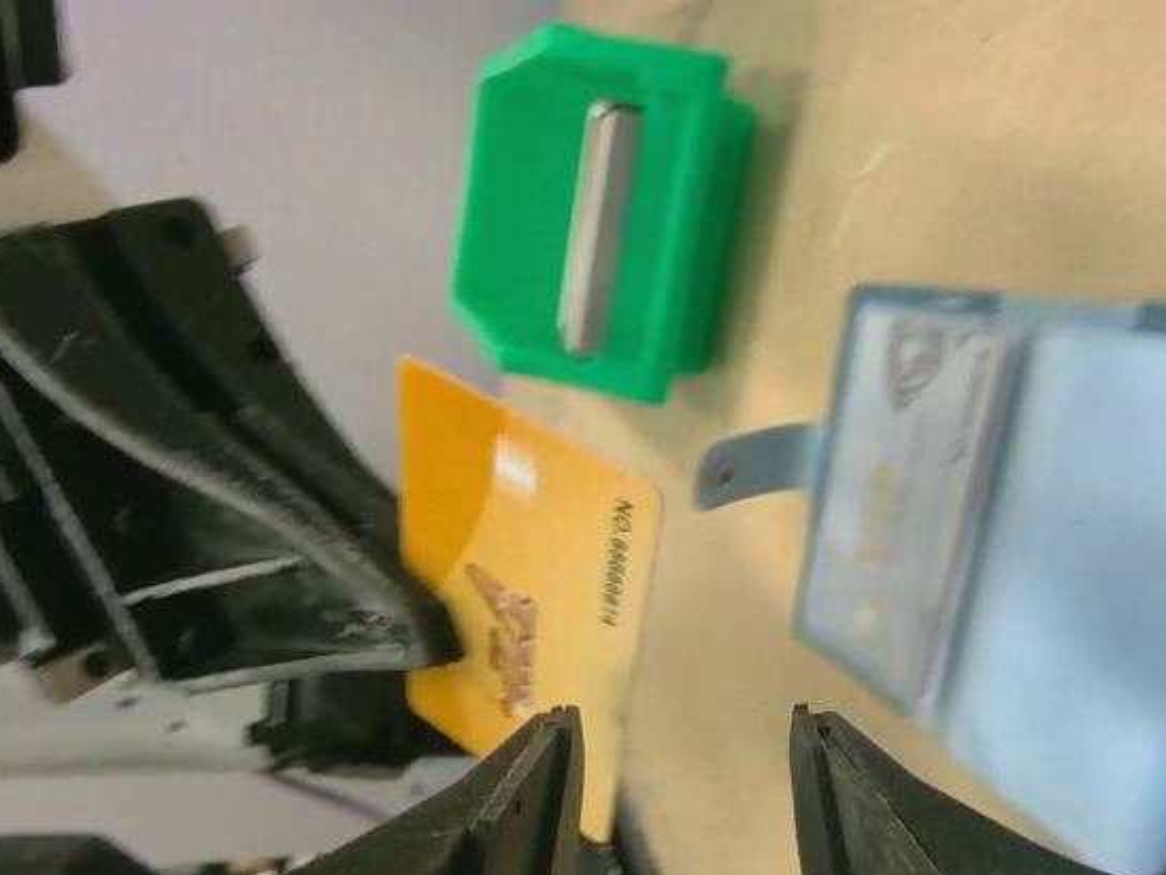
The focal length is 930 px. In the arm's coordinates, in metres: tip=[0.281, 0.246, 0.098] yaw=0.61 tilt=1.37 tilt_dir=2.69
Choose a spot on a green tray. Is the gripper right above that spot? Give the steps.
Green tray: at (573, 69)
Going straight down, the gripper lands at: (1053, 693)
Error right in the image ≈ -0.149 m
Error up in the image ≈ 0.230 m
Image right, in the arm's axes = (cos(yaw), sin(yaw)) = (cos(0.61), sin(0.61)) = (0.820, 0.573)
Image up, in the arm's axes = (-sin(yaw), cos(yaw)) = (-0.573, 0.820)
Move = error right · image right + error up · image up = -0.149 · (0.820, 0.573) + 0.230 · (-0.573, 0.820) = (-0.254, 0.103) m
New position = tip + move = (0.281, 0.246) + (-0.254, 0.103) = (0.027, 0.349) m
Distance to move = √((-0.254)² + 0.103²) = 0.274 m
Lined up (within 0.02 m)? 0.274 ≥ 0.02, so no
